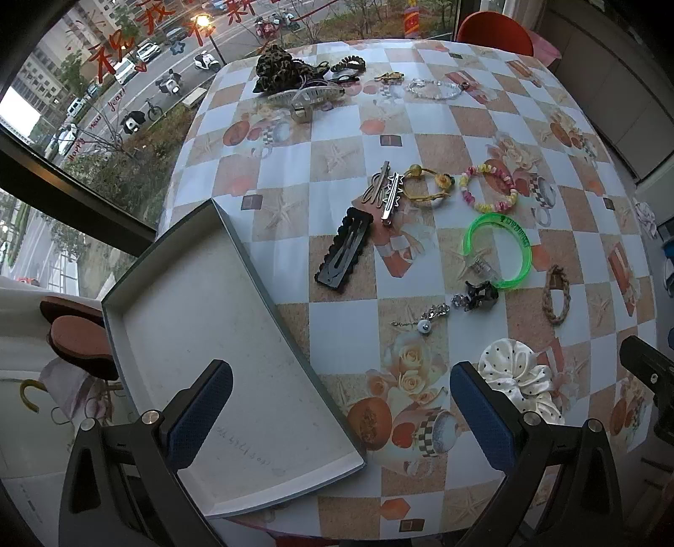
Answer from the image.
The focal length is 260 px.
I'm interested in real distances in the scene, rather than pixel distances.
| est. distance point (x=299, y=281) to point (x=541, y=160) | 354 millimetres. |
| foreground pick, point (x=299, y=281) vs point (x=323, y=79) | Point (x=299, y=281). |
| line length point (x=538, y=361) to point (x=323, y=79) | 477 millimetres. |
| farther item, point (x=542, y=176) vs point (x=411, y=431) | Point (x=542, y=176). |
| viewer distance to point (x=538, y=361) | 200 millimetres. |
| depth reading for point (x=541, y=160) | 242 millimetres. |
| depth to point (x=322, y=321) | 237 millimetres. |
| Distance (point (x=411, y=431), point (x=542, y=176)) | 342 millimetres. |
